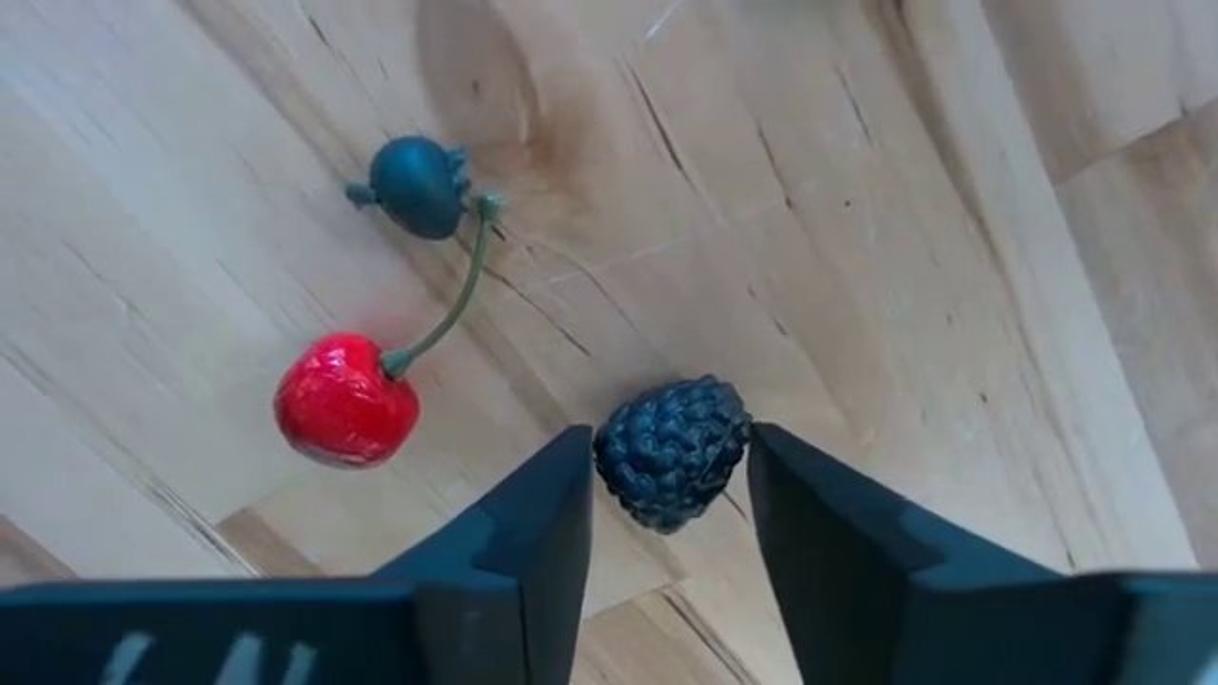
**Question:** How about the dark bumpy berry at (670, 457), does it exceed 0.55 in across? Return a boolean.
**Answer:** True

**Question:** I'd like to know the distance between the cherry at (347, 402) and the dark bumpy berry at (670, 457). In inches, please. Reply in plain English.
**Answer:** 2.1 in

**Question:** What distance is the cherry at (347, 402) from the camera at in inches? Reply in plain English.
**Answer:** I'd say 3.9 in.

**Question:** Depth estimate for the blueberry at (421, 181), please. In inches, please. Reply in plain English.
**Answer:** The depth is 3.5 in.

